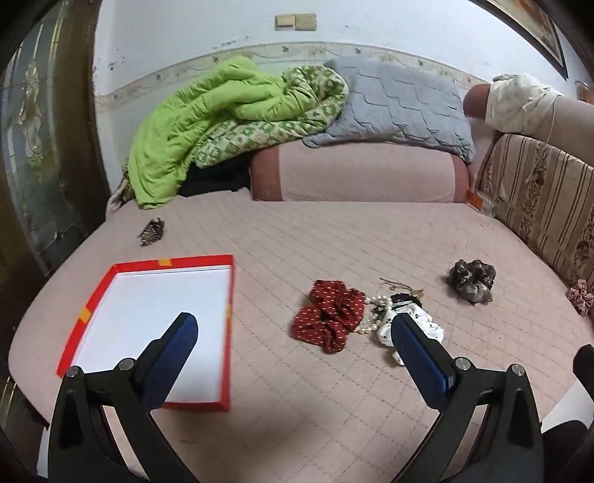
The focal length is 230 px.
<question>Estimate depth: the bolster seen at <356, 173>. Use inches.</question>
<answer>25.7 in</answer>
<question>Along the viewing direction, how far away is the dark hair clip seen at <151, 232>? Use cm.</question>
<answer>46.0 cm</answer>
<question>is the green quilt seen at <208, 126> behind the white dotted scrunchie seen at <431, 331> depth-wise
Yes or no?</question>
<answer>Yes</answer>
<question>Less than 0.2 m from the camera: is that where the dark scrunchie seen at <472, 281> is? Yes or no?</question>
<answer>No</answer>
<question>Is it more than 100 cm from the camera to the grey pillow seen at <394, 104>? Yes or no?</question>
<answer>No</answer>
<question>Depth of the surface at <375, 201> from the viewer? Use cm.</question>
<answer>68.5 cm</answer>
